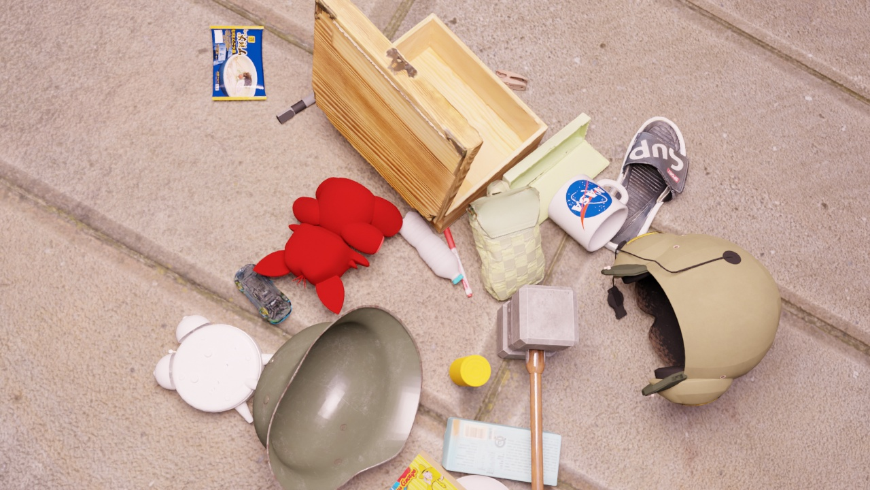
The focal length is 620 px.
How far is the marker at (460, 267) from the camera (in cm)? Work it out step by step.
Edges: (445, 228), (471, 297)
Real size parallel to the image plane: about 12.1 cm
Size in pixels = sqrt((471 - 445)^2 + (297 - 228)^2) = 74 px
Depth = focal length * real size / size in pixels = 620 * 12.1 / 74 = 101.4 cm
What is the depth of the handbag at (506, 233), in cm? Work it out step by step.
Edges: (497, 180), (508, 299)
Real size parallel to the image plane: about 18.9 cm
Size in pixels = sqrt((508 - 497)^2 + (299 - 180)^2) = 120 px
Depth = focal length * real size / size in pixels = 620 * 18.9 / 120 = 97.7 cm
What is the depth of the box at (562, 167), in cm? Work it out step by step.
Edges: (509, 186), (590, 117)
Real size parallel to the image plane: about 17.7 cm
Size in pixels = sqrt((590 - 509)^2 + (186 - 117)^2) = 106 px
Depth = focal length * real size / size in pixels = 620 * 17.7 / 106 = 103.5 cm
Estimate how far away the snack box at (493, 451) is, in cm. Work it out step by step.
Edges: (443, 443), (559, 460)
Real size parallel to the image plane: about 17.9 cm
Size in pixels = sqrt((559 - 443)^2 + (460 - 443)^2) = 117 px
Depth = focal length * real size / size in pixels = 620 * 17.9 / 117 = 94.9 cm
